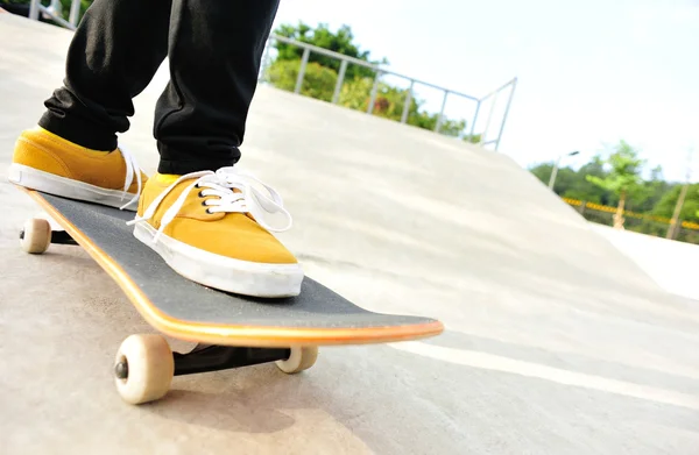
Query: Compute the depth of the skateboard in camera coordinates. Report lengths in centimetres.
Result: It's roughly 86 centimeters from the lens.
